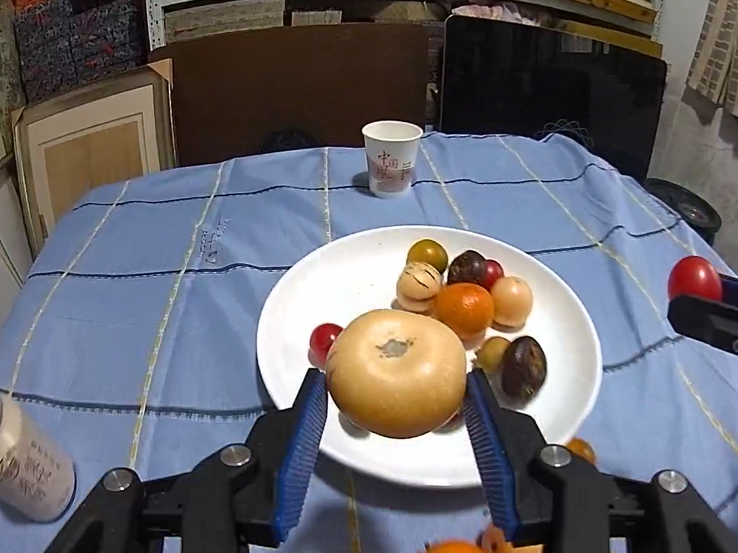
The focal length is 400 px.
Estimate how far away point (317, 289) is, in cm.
33.4
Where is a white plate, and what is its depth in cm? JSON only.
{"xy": [347, 278], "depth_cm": 35.4}
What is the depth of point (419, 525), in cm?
21.0
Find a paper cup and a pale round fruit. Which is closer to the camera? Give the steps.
Paper cup: at (390, 143), depth ≈ 44.4 cm
Pale round fruit: at (394, 367), depth ≈ 10.9 cm
Comparison: 10.9 < 44.4
Closer: pale round fruit
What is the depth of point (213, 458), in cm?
7.5
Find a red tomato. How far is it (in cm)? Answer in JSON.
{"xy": [693, 276], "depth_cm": 14.2}
